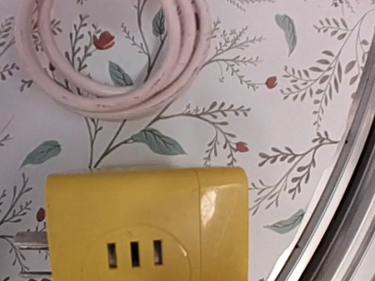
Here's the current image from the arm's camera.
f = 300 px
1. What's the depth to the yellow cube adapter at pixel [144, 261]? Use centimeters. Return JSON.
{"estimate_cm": 7.7}
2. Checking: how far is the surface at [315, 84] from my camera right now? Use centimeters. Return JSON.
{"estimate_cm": 18.4}
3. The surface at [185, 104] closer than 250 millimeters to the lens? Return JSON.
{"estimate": true}
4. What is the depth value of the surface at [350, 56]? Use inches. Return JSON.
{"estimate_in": 7.5}
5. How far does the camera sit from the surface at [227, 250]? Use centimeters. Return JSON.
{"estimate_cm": 8.3}
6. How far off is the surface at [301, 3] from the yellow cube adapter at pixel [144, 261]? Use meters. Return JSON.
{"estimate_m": 0.188}
